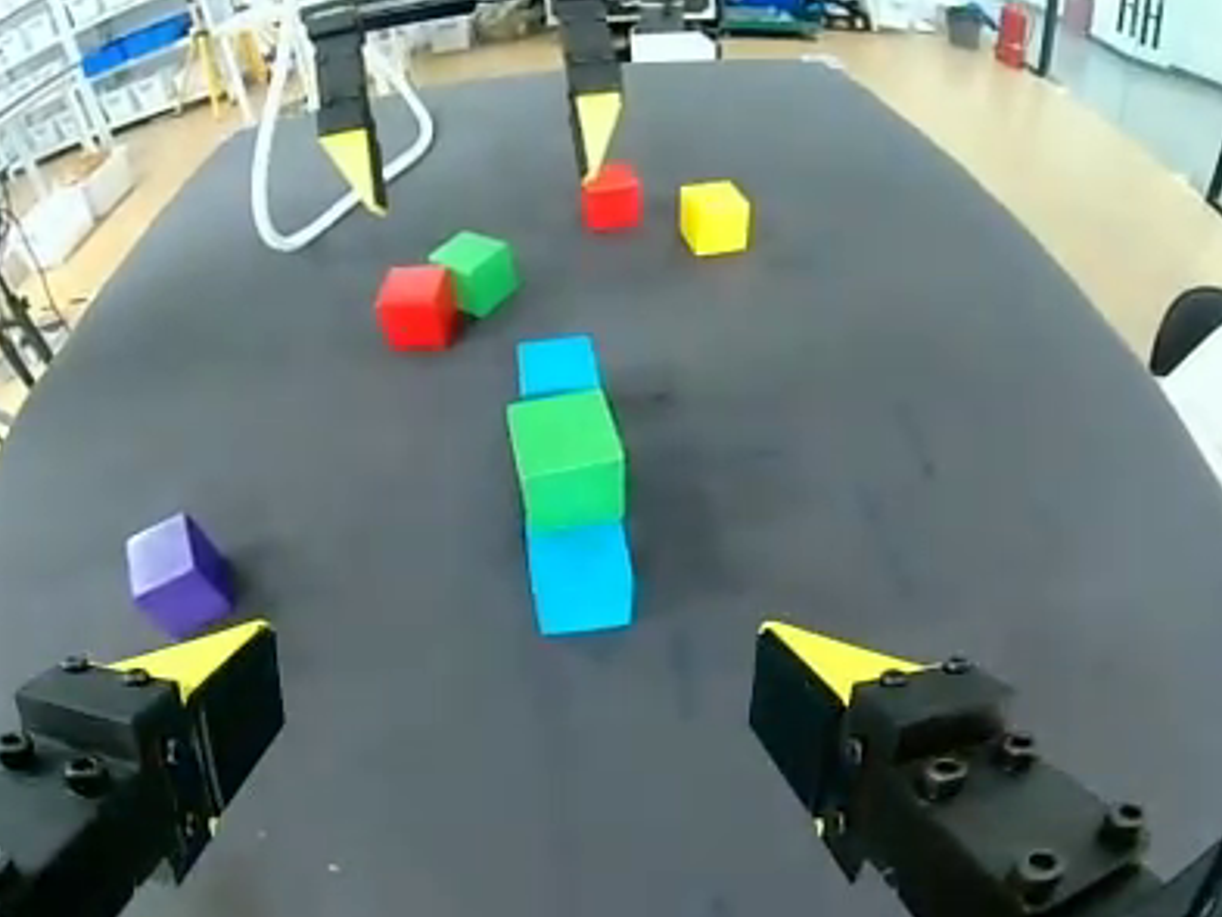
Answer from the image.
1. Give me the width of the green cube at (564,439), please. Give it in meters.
~0.029 meters.
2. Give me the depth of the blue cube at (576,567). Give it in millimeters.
~191 millimeters.
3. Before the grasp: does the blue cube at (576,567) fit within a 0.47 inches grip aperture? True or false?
False.
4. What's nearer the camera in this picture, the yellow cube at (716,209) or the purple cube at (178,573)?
The purple cube.
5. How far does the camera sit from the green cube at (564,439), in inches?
~7.4 inches.
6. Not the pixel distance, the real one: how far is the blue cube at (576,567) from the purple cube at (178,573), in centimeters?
~13.8 centimeters.
